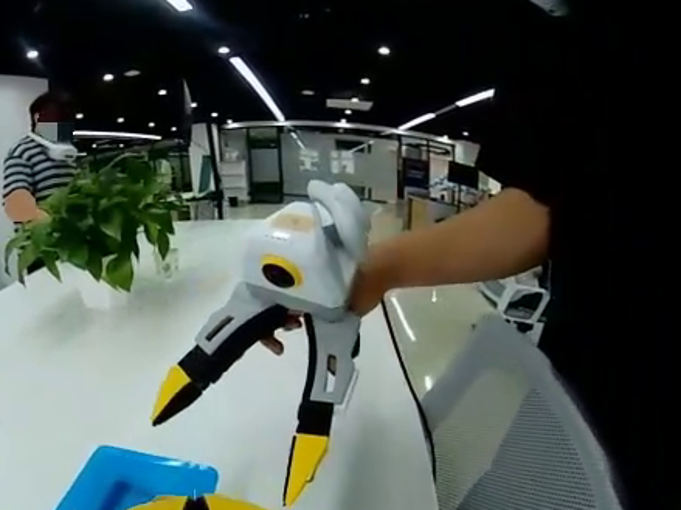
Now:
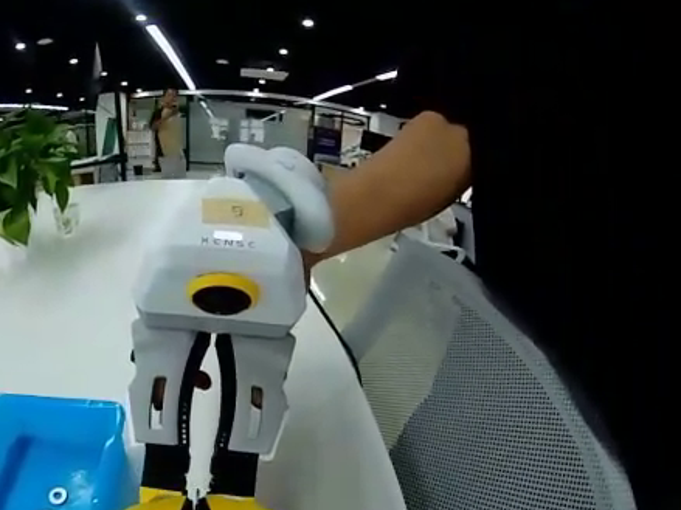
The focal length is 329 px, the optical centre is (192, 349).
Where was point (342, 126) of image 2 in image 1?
[429, 156]
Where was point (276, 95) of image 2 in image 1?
[363, 125]
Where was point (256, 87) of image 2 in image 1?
[343, 118]
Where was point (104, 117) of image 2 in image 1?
[199, 153]
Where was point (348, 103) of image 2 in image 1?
[432, 131]
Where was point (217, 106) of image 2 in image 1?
[307, 137]
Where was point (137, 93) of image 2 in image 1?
[227, 124]
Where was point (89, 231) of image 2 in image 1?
[189, 276]
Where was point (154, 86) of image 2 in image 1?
[243, 116]
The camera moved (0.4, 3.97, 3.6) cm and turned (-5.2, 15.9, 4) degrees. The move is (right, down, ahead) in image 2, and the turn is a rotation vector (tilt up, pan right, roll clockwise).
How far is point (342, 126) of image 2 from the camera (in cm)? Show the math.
Same point in image 1: (429, 156)
Lens distortion: too large to triangulate
Estimated depth ≈ 470.8 cm
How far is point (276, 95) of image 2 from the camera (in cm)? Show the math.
Same point in image 1: (363, 125)
Lens distortion: too large to triangulate
Estimated depth ≈ 467.8 cm
